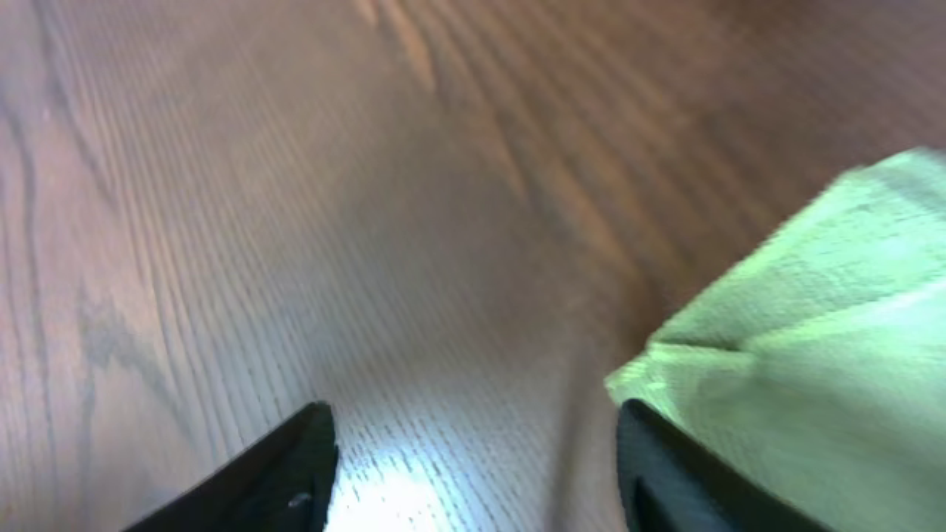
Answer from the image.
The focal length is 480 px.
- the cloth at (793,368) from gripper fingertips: 3 inches
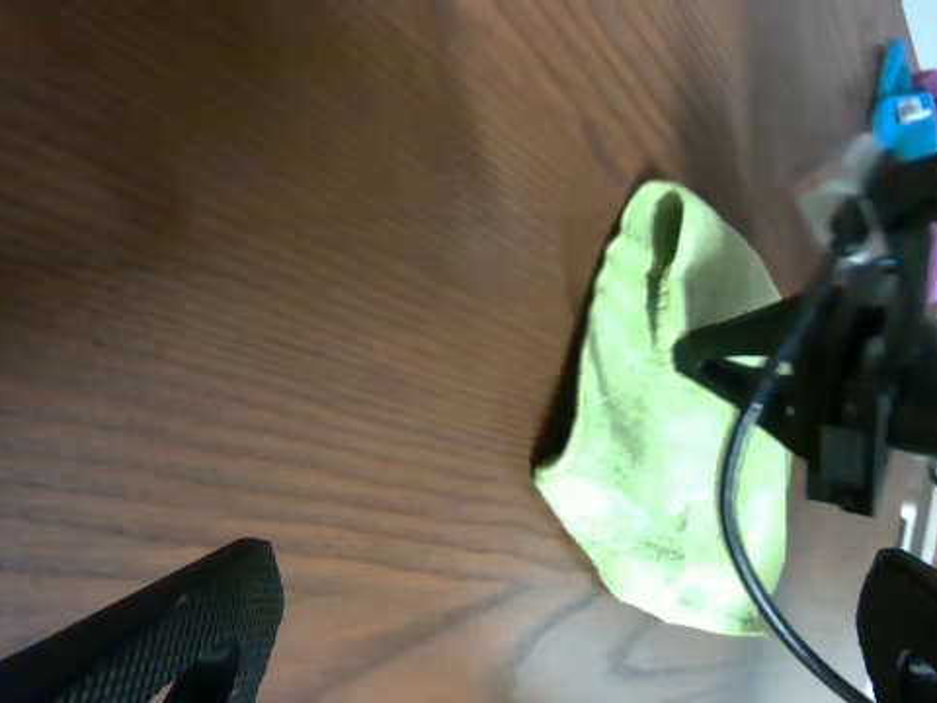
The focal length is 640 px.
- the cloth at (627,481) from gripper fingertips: 9 inches
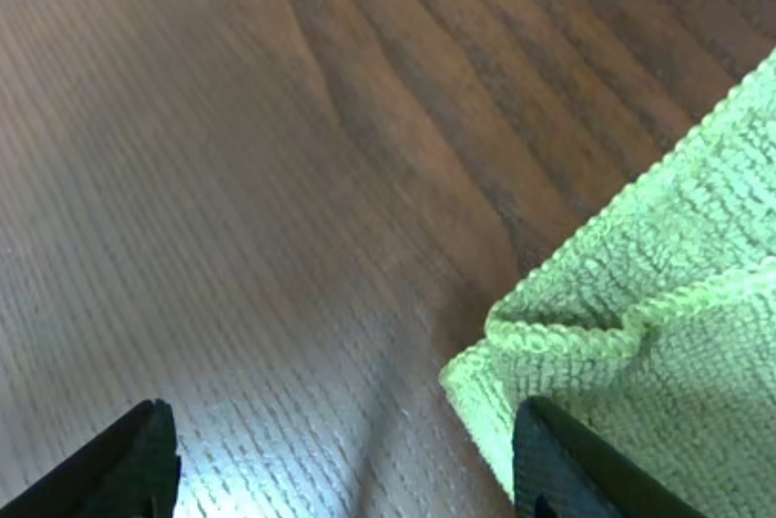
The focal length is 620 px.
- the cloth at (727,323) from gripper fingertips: 3 inches
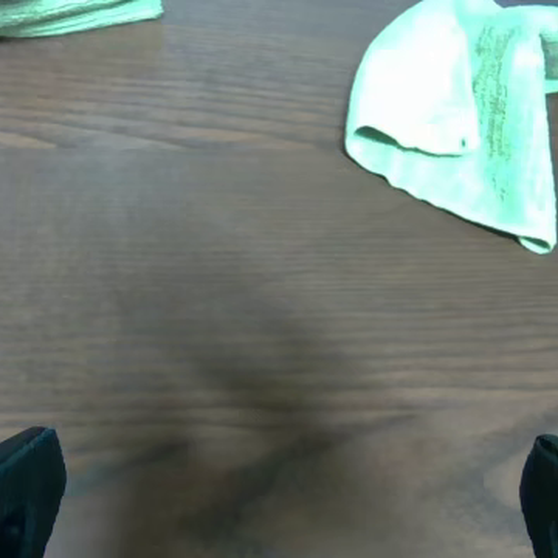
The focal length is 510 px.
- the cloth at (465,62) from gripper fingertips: 13 inches
